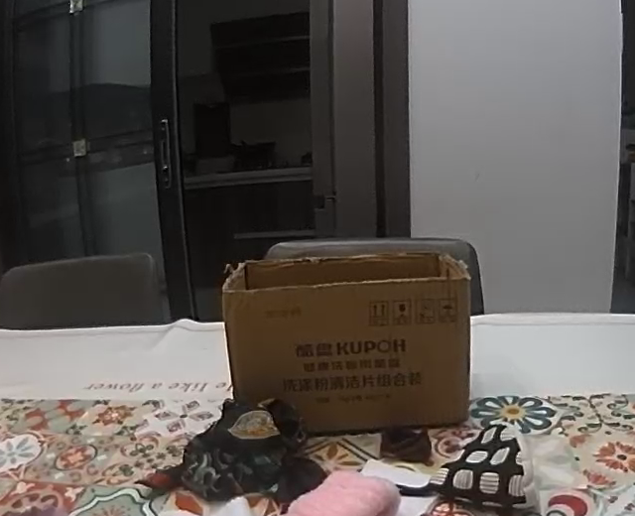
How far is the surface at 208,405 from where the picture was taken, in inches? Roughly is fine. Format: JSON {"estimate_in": 27}
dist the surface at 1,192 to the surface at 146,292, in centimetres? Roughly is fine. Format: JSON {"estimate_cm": 138}
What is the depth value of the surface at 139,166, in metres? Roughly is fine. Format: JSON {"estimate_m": 1.97}
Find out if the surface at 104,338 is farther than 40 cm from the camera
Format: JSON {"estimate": true}
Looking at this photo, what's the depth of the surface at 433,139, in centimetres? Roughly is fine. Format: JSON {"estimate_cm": 166}
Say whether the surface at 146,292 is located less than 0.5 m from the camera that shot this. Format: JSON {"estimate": false}
